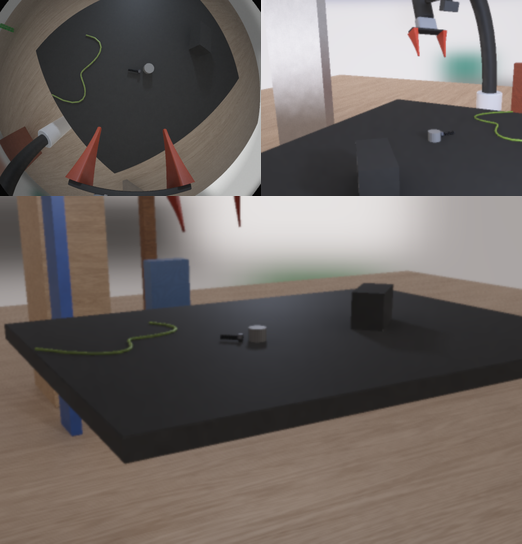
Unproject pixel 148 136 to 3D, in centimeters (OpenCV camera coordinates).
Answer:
(6.0, 13.1, 30.9)

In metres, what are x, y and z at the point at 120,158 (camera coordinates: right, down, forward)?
(-0.038, 0.229, 0.317)

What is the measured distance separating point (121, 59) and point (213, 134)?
1.87 metres

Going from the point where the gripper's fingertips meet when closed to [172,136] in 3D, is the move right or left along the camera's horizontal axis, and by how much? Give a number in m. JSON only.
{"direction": "right", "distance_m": 0.154}

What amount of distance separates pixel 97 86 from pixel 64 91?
0.12 m

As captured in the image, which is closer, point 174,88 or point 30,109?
point 174,88

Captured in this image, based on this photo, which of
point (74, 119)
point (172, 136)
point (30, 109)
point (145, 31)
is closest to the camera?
point (145, 31)

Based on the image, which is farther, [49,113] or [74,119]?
[49,113]

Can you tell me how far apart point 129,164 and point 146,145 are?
0.367 feet

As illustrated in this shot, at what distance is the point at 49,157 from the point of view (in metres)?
1.05

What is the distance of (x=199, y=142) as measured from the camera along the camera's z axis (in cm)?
114.1

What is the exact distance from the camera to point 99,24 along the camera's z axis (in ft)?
0.81

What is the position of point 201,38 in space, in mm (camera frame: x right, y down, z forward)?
(223, -188, 207)

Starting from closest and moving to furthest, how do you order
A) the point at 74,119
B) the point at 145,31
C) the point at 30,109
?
the point at 145,31 → the point at 74,119 → the point at 30,109

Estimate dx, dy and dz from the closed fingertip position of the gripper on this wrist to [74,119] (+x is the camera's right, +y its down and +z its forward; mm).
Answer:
(-190, 35, 177)

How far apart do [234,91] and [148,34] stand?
2074 millimetres

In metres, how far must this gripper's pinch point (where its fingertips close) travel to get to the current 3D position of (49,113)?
1.35

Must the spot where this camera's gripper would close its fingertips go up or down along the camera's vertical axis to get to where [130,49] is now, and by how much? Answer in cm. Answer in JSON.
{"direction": "up", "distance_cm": 18.0}

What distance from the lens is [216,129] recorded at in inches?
44.89

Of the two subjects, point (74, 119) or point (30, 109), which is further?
point (30, 109)

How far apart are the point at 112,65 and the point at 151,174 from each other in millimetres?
1625

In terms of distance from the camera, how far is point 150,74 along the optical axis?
11.01 inches

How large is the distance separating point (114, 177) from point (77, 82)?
1.57 meters

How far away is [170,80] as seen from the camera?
0.28 meters

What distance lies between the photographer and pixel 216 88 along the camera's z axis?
0.30 metres

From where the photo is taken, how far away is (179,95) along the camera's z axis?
11.60 inches

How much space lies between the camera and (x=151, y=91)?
0.941 feet
